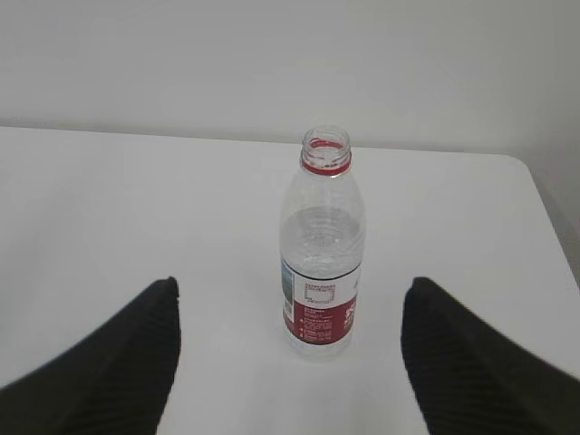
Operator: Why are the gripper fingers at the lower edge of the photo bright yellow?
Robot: The gripper fingers are not bright yellow; they are dark.
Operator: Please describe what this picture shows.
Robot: A clear, uncapped bottle with a red and white label stands on a white surface, with two dark, blurred gripper fingers in the lower corners.
Operator: Does a 4 cm opening suffice to grasp the bottle at (x=322, y=250) across its width? Return a boolean.
Robot: False
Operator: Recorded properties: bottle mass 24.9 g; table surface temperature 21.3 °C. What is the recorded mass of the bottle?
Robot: The recorded mass of the bottle is 24.9 g.
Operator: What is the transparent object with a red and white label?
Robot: A plastic bottle
